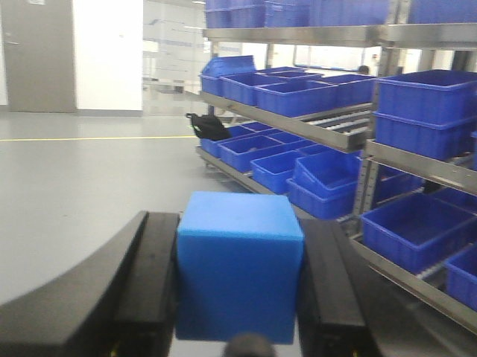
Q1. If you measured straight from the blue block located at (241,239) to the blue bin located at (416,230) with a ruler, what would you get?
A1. Roughly 202.8 centimetres

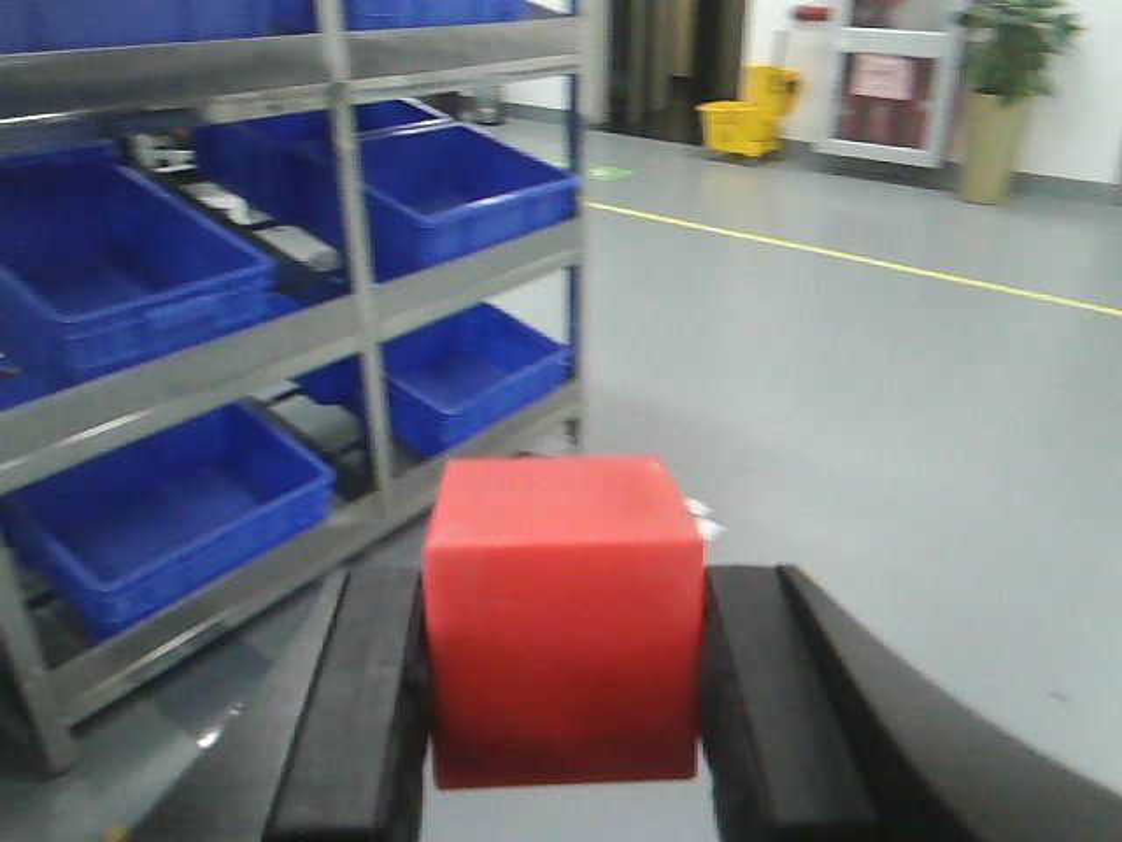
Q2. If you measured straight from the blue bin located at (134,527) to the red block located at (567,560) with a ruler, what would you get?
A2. Roughly 161.2 centimetres

